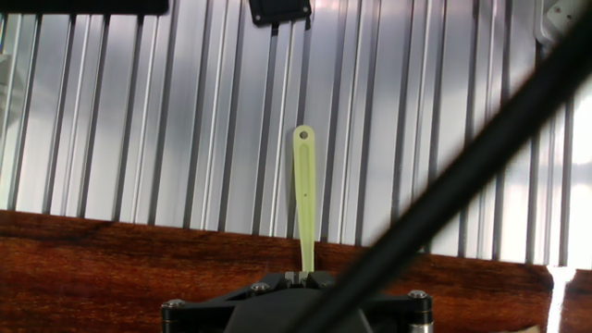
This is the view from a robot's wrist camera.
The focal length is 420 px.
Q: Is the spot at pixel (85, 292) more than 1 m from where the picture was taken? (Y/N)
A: N
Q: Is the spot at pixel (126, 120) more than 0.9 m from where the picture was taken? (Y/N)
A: N
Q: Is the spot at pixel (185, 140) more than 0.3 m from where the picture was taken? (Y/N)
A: Y
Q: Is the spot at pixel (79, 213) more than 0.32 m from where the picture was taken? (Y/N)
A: Y
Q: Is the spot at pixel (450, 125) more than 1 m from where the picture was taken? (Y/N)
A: N
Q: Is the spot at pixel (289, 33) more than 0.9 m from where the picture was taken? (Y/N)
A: N
